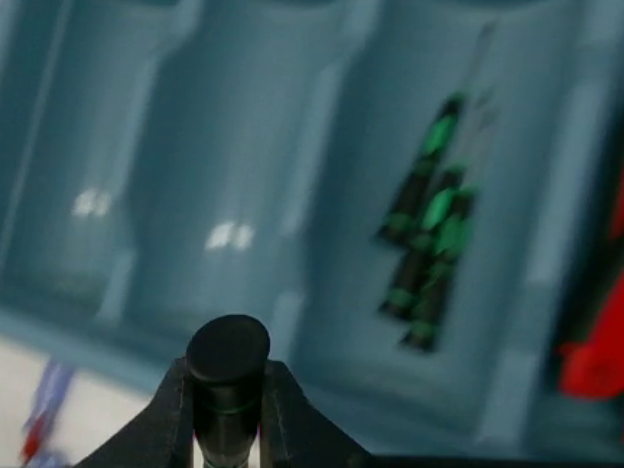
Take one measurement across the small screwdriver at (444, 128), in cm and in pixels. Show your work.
Physical span ~ 13.8 cm
Opposite edges: (390, 241), (495, 25)
Span in pixels = sqrt((495 - 390)**2 + (241 - 25)**2) = 240 px
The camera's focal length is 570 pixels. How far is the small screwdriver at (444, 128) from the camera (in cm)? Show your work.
Distance from the camera = focal length * physical span / span in pixels = 570 * 13.8 / 240 = 32.8 cm
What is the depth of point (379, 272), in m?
0.341
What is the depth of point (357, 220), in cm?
34.4
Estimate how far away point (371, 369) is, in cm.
33.6
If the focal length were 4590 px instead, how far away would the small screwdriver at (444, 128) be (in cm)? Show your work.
Distance from the camera = focal length * physical span / span in pixels = 4590 * 13.8 / 240 = 263.9 cm
